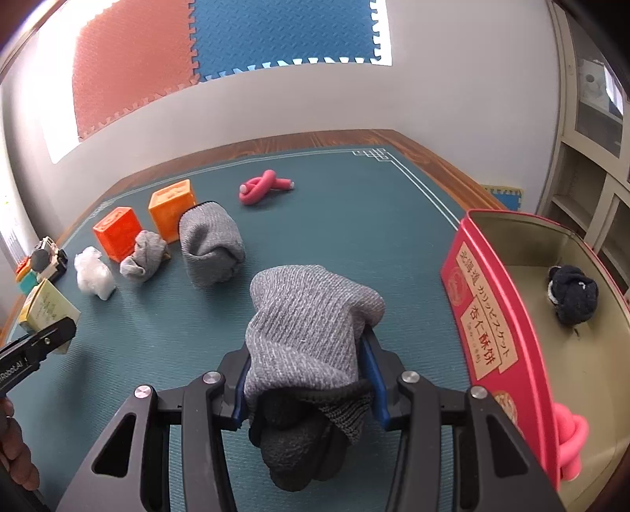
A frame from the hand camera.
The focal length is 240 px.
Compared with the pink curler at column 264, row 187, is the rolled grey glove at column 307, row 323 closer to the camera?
yes

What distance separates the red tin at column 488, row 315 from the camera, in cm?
It's roughly 11.3 cm from the lens.

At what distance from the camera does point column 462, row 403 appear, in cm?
Looks like 6.2 cm.

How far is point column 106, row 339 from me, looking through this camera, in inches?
Estimated at 6.5 in.

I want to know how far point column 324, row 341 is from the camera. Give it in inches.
I'd say 3.5 in.

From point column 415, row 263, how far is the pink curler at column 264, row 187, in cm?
approx 20.3 cm

